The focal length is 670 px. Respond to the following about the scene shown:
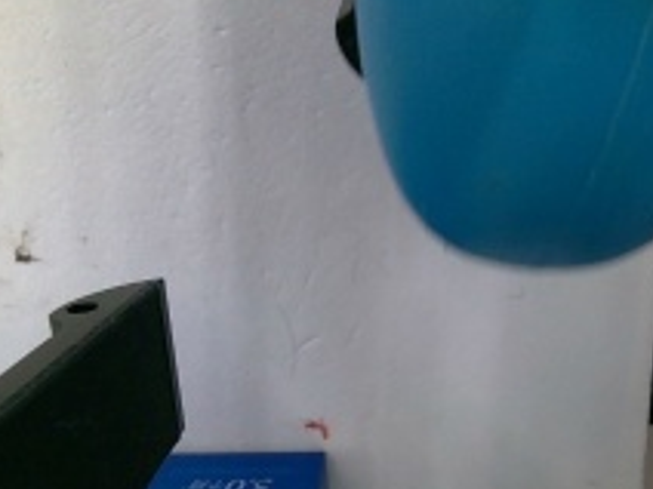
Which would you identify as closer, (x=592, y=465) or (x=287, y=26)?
(x=287, y=26)

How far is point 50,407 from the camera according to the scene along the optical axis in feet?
0.242

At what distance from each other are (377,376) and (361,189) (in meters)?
0.079

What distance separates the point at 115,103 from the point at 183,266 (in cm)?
6.6

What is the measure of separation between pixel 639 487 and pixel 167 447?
258 millimetres

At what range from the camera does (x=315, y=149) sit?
26.7cm

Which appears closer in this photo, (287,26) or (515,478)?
(287,26)

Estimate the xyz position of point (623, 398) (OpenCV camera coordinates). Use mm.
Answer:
(130, 67, 273)

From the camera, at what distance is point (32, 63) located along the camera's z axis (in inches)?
10.66

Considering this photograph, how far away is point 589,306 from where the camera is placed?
26.8cm

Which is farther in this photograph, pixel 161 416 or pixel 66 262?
pixel 66 262

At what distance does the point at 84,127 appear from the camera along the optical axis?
27.3 cm

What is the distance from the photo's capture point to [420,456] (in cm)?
28.6

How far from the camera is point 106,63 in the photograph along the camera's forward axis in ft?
0.879

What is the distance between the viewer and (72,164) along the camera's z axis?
0.907 feet

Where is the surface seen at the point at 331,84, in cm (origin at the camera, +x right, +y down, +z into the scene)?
(0.3, -6.1, 26.2)

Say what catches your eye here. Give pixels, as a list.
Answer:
- bottle (568, 90)

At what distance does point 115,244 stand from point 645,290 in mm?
217
